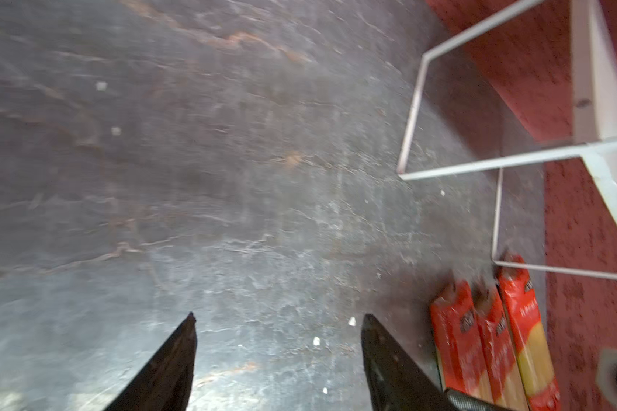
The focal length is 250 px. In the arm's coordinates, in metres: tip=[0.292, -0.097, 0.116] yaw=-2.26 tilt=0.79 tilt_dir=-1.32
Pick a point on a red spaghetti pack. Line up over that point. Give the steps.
Red spaghetti pack: pixel (457, 339)
Where the gripper would land: (202, 280)
Gap right in the image ≈ 0.306 m
Gap up in the image ≈ -0.094 m
Image right, in the arm's axes = (cos(yaw), sin(yaw)) = (cos(-2.26), sin(-2.26)) = (-0.636, -0.772)
Image up, in the arm's axes = (-sin(yaw), cos(yaw)) = (0.772, -0.636)
Move = gap right × image right + gap up × image up = 0.306 × (-0.636, -0.772) + (-0.094) × (0.772, -0.636) = (-0.267, -0.176) m
Goal = tip + move = (0.292, -0.097) + (-0.267, -0.176) = (0.025, -0.273) m
Distance to move = √((-0.267)² + (-0.176)²) = 0.320 m
Already lined up (within 0.02 m)? 0.320 ≥ 0.02, so no
